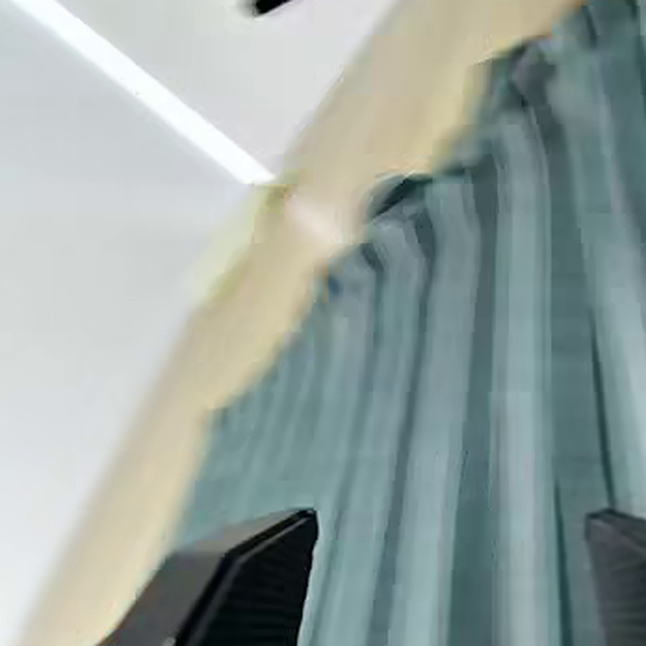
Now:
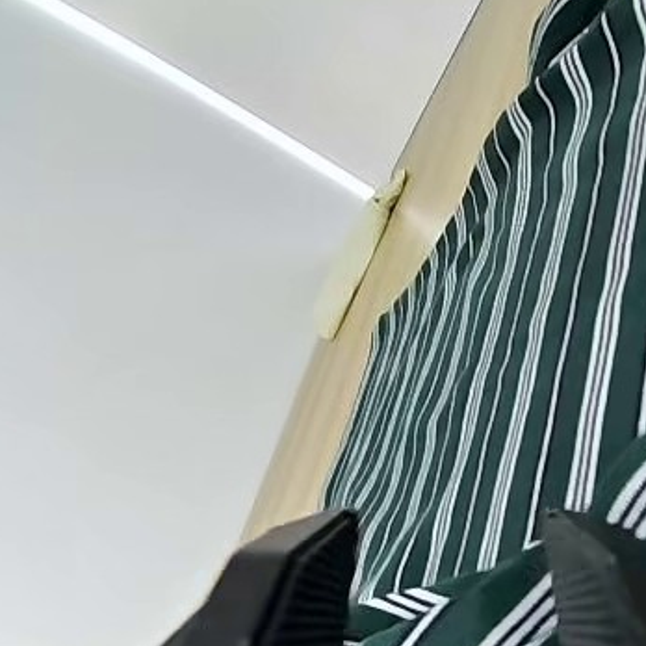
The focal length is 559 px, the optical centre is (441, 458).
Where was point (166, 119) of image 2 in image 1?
[30, 59]
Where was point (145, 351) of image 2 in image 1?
out of view
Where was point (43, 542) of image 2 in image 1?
out of view
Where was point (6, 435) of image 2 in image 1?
out of view
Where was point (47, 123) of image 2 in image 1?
out of view
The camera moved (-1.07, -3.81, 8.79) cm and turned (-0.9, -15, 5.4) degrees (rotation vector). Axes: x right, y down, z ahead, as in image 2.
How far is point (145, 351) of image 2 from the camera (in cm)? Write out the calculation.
In image 1: out of view, so can't triangulate
Depth by eye: about 69.1 cm
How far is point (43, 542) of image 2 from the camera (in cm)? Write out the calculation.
In image 1: out of view, so can't triangulate
Depth by eye: about 58.7 cm
